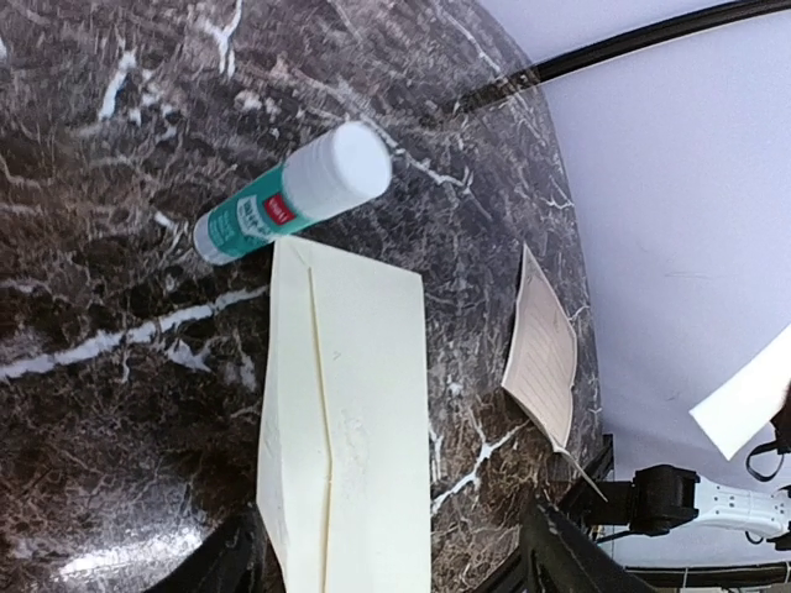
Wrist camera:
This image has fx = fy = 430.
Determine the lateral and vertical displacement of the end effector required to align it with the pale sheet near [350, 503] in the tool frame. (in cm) left 2.1 centimetres / down 9.1 centimetres
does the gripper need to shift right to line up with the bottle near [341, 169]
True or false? false
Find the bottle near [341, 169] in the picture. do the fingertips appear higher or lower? lower
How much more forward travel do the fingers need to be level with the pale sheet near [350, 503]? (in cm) 7.8 centimetres
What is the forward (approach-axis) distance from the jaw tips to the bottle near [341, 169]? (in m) 0.051 metres
